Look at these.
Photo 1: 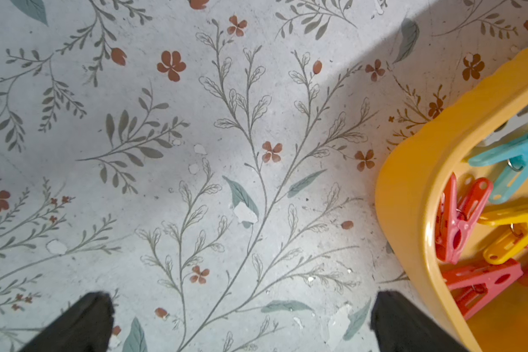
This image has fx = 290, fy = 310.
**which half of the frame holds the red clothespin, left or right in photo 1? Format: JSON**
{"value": "right"}

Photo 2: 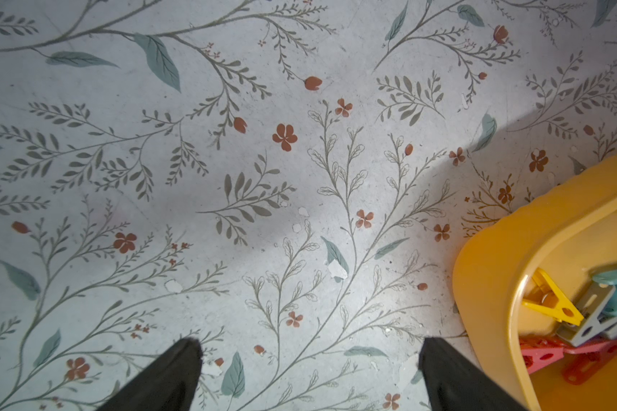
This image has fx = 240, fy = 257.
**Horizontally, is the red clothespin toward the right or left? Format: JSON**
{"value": "right"}

